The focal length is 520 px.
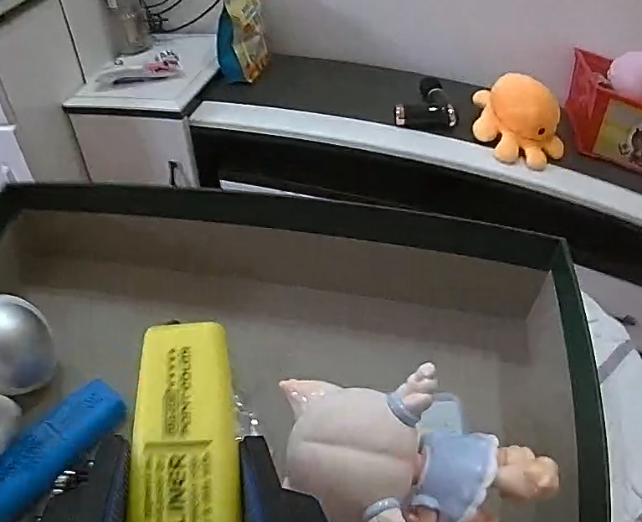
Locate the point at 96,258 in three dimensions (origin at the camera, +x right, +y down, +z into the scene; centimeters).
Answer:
(-11.8, -0.3, 25.6)

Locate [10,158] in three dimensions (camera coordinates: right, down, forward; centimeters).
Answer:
(-64.1, -23.8, 94.0)

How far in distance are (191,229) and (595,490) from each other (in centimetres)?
20.5

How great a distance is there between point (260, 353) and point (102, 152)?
1.017 m

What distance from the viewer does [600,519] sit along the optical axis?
134 mm

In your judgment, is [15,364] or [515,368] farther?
[515,368]

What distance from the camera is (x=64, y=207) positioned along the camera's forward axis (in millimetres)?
239

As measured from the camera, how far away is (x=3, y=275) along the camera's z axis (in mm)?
232

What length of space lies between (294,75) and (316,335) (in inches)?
39.27

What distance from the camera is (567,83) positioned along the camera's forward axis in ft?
3.581

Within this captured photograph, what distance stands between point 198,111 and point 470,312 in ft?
2.904

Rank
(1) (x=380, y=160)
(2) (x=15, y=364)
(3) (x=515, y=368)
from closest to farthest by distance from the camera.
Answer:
(2) (x=15, y=364) → (3) (x=515, y=368) → (1) (x=380, y=160)

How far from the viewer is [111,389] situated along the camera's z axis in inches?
8.29

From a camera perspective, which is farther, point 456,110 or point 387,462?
point 456,110

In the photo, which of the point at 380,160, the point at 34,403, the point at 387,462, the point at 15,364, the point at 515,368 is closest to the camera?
the point at 387,462

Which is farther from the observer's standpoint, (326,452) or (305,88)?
(305,88)

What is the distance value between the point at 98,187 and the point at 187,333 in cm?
13.6

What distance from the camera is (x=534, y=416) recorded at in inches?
8.22

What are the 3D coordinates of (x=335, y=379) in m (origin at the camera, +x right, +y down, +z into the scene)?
(0.007, 0.051, 0.223)

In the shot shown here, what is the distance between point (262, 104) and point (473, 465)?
3.227 feet

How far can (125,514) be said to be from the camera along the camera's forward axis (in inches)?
3.67

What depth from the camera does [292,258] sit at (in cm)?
24.6

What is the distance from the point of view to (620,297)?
967 mm
